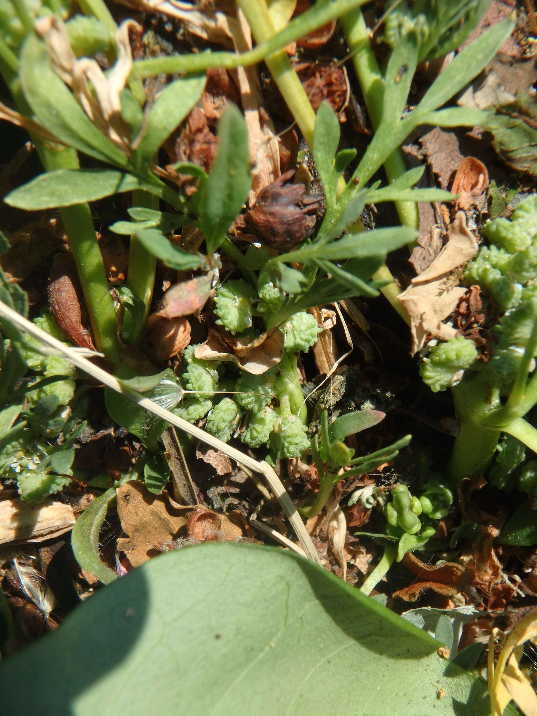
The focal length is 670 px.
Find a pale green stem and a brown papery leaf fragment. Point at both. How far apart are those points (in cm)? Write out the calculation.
Pale green stem: pixel (376, 101), depth ≈ 7.4 cm
Brown papery leaf fragment: pixel (439, 287), depth ≈ 7.7 cm
Gap in the image plane ≈ 2.2 cm
Depth gap = 7.7 − 7.4 = 0.3 cm
Total distance = √(gap in the image plane² + depth gap²) = √(2.2² + 0.3²) = 2.2 cm
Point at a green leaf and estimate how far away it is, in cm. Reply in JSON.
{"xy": [226, 179], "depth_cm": 6.1}
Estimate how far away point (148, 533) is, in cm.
8.5
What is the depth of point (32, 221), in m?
0.077
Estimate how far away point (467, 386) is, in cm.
7.9
